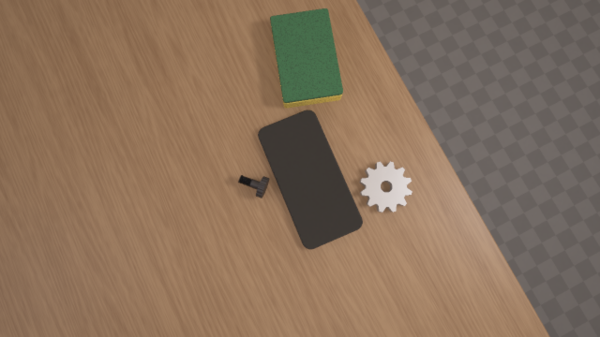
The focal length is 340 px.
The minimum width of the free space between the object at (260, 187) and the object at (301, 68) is 86mm.
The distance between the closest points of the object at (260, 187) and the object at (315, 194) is 6mm.
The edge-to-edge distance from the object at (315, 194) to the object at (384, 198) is 10mm.
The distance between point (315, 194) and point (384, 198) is 77mm.
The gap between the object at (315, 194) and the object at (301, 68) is 7mm.
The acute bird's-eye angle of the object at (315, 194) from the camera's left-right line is 67°.
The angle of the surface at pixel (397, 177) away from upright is 90°.
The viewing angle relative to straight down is 8°.
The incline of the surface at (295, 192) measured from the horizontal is 0°.
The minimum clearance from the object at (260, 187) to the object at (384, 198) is 103mm.
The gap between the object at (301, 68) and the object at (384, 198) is 87mm.
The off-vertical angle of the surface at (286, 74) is 90°.
